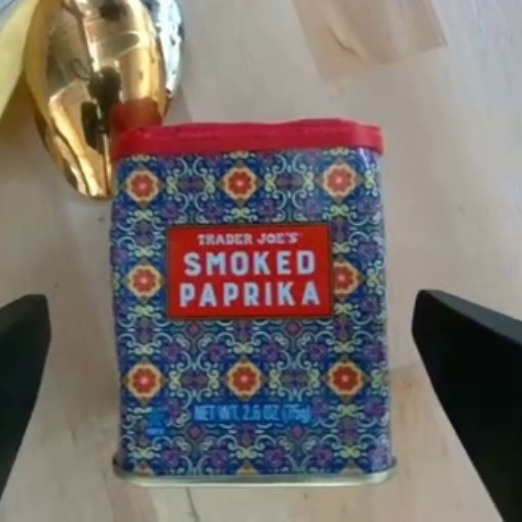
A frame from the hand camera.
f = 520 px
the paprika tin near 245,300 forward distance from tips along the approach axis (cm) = 0.6
